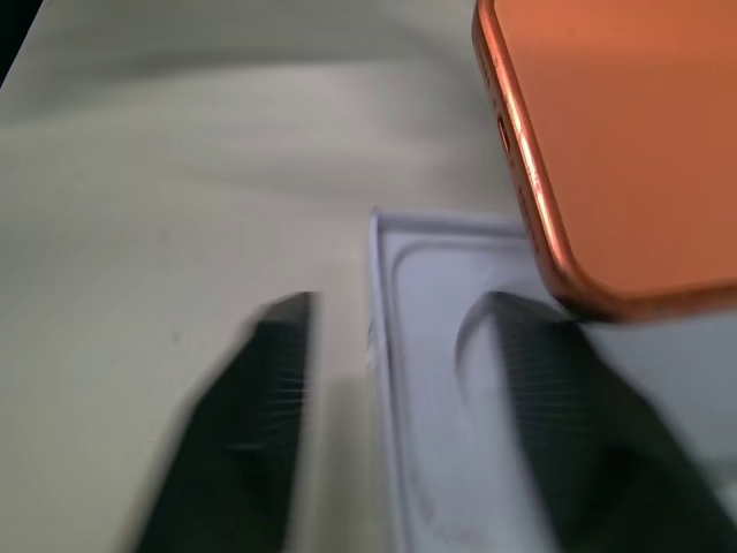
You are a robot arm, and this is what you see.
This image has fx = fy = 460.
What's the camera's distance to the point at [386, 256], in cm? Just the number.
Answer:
13.9
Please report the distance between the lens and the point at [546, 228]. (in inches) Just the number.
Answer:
2.8
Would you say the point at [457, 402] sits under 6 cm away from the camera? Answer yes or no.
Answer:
no
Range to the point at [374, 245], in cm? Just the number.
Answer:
14.1
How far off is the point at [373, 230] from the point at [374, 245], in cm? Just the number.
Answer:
0.7
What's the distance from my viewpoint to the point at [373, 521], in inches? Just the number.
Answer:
3.7
